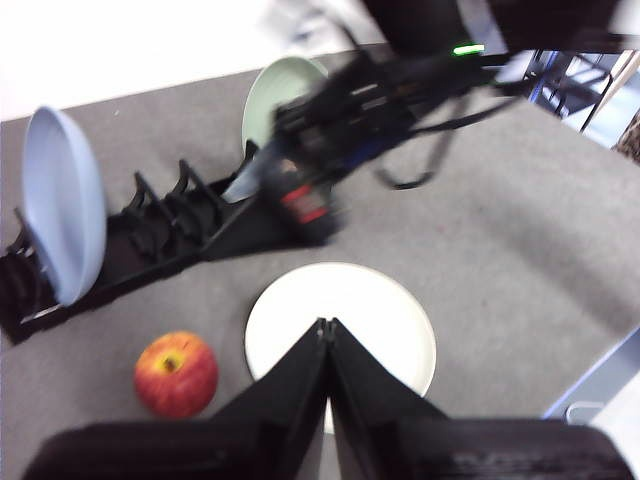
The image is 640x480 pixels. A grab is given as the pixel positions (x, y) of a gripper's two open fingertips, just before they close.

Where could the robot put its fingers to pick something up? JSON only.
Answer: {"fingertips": [[350, 290], [376, 267]]}

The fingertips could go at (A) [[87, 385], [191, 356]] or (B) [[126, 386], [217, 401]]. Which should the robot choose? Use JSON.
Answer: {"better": "B", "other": "finger_hits_object"}

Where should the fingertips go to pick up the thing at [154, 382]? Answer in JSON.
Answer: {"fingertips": [[124, 396], [226, 363]]}

